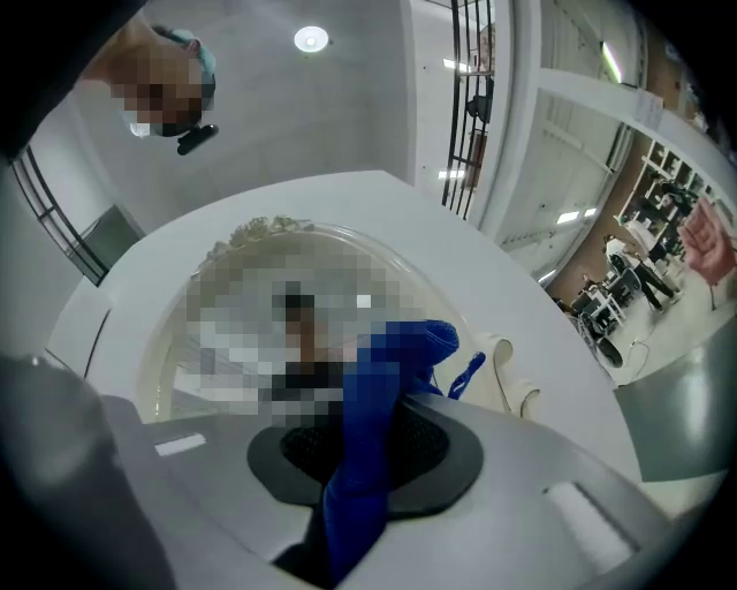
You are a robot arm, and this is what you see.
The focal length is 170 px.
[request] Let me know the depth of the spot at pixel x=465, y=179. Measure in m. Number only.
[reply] 2.29
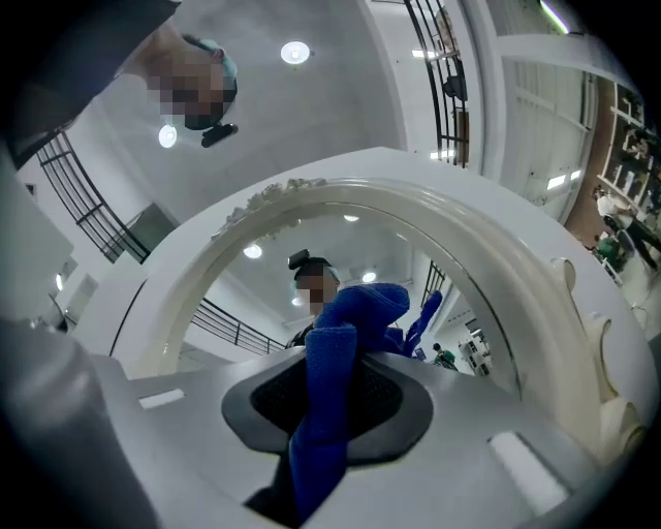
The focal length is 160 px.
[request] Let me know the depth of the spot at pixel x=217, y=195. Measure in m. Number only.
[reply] 3.25
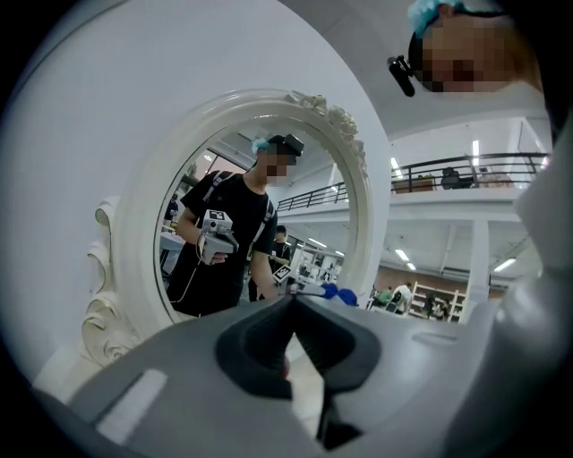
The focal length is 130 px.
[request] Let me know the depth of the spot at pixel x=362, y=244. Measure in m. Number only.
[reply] 0.37
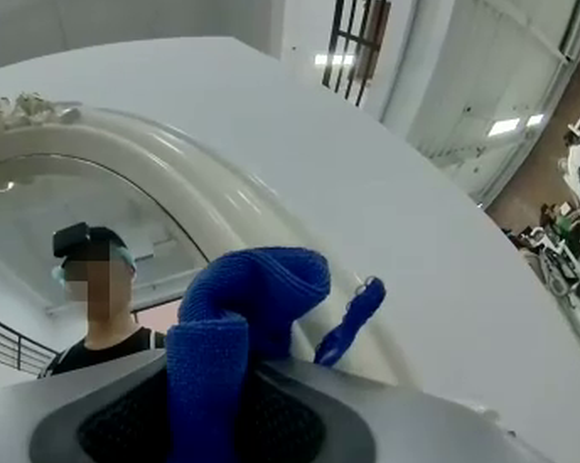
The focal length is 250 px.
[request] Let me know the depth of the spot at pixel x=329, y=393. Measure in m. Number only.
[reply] 0.07
